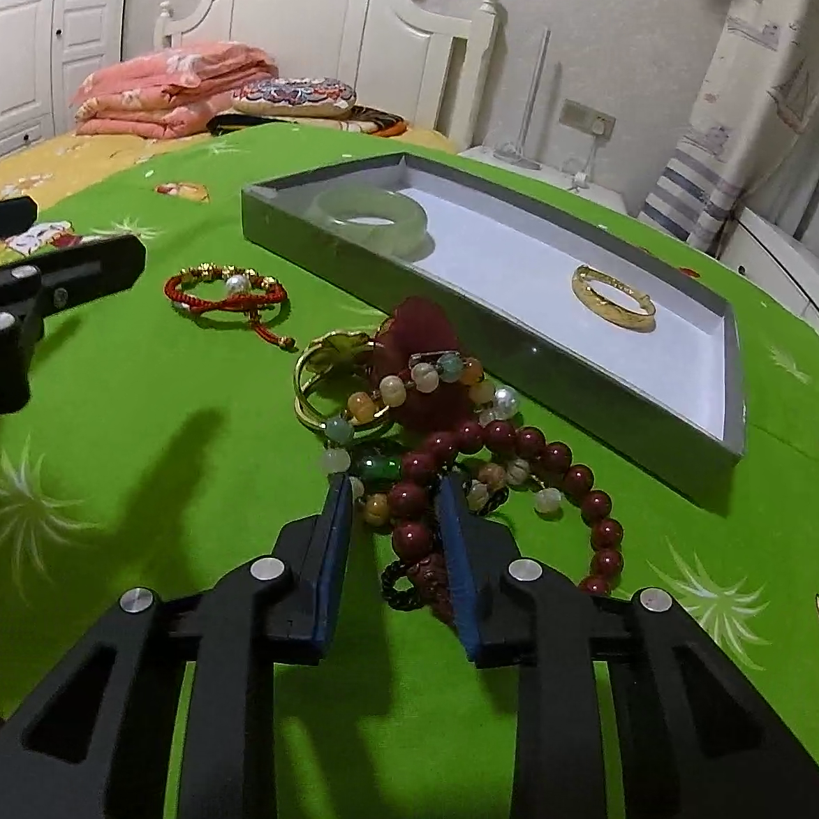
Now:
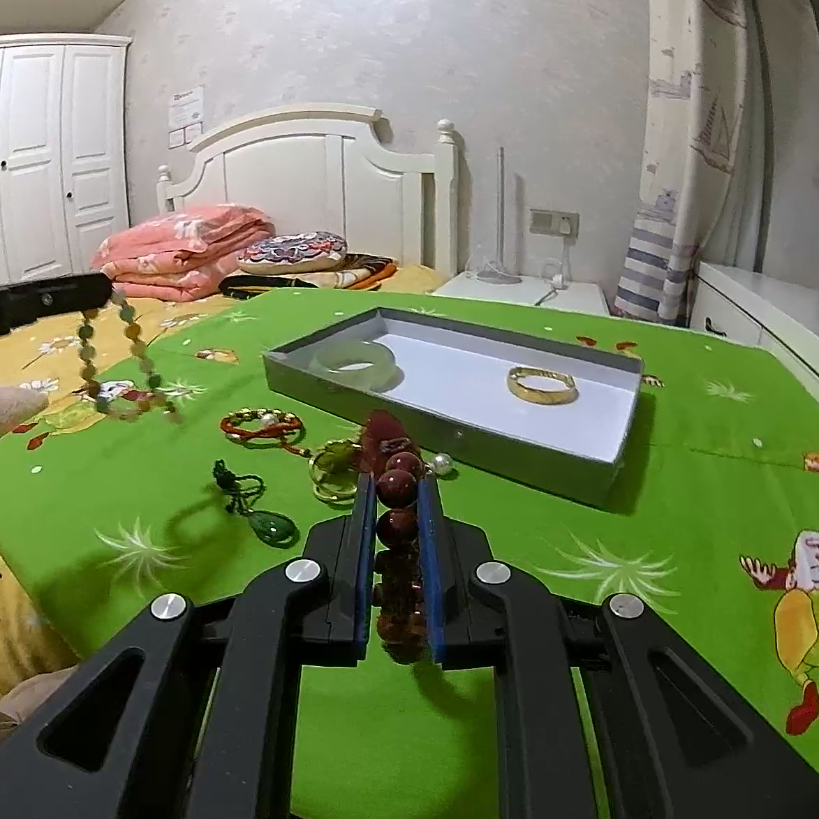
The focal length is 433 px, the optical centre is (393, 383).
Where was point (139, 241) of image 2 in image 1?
[127, 75]
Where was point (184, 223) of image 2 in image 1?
[179, 58]
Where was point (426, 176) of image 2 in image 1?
[457, 41]
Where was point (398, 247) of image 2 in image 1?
[411, 107]
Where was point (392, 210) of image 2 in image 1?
[413, 69]
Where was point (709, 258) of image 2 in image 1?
[753, 207]
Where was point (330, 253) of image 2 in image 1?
[337, 100]
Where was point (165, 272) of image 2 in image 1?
[150, 108]
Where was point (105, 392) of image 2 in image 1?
[33, 237]
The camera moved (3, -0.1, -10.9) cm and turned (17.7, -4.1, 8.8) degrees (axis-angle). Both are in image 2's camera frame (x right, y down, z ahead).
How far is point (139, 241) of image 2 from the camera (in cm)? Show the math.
Match in image 1: (127, 75)
Lens distortion: too large to triangulate
Estimated depth ≈ 146.7 cm
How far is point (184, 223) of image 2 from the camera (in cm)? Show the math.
Match in image 1: (179, 58)
Lens distortion: too large to triangulate
Estimated depth ≈ 137.8 cm
